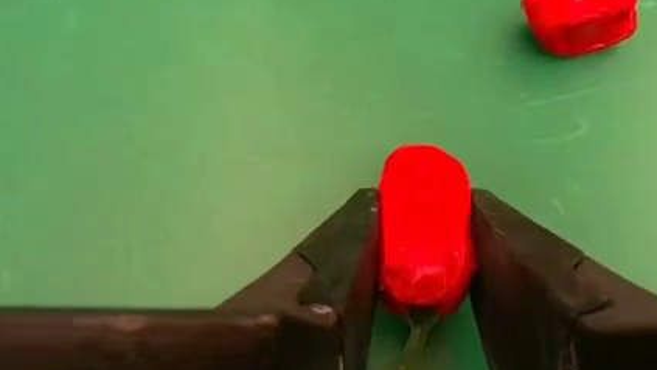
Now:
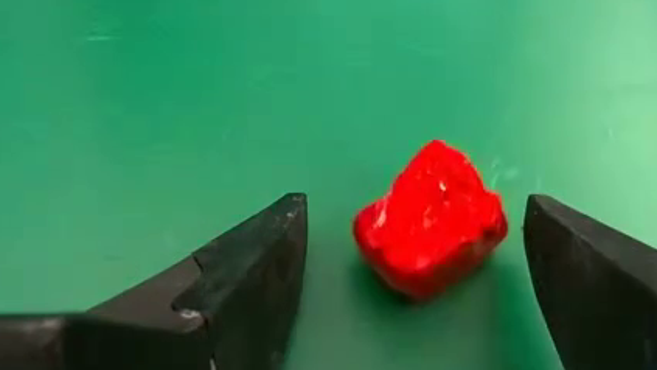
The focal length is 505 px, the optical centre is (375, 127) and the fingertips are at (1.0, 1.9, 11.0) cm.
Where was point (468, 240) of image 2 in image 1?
[606, 10]
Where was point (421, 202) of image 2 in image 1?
out of view
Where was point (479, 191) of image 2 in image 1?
out of view
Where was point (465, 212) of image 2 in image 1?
out of view
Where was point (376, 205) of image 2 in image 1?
out of view
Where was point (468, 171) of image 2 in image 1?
out of view
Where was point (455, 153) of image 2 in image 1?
out of view
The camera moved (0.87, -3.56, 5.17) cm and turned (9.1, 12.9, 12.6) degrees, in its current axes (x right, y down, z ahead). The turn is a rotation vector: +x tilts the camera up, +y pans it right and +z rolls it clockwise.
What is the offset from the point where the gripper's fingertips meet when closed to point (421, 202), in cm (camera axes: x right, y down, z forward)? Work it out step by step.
In image 1: out of view, so can't triangulate
Depth by eye ~ 10.3 cm
Right of the camera = (x - centre x) * depth / focal length = (421 - 375) * 10.3 / 505 = 0.9 cm
Down from the camera = (y - centre y) * depth / focal length = (202 - 127) * 10.3 / 505 = 1.5 cm
Offset = (right, down, depth) - fingertips = (0.9, 1.5, 10.3) - (1.0, 1.9, 11.0) = (-0.1, -0.4, -0.7) cm
Would the fingertips close on that exact spot? yes
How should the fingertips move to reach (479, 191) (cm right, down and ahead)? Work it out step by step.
In image 1: out of view, so can't triangulate
Depth by eye ~ 10.6 cm
Right of the camera = (x - centre x) * depth / focal length = (479 - 375) * 10.6 / 505 = 2.2 cm
Down from the camera = (y - centre y) * depth / focal length = (191 - 127) * 10.6 / 505 = 1.3 cm
Offset = (right, down, depth) - fingertips = (2.2, 1.3, 10.6) - (1.0, 1.9, 11.0) = (1.2, -0.6, -0.4) cm
Would the fingertips close on that exact spot? yes
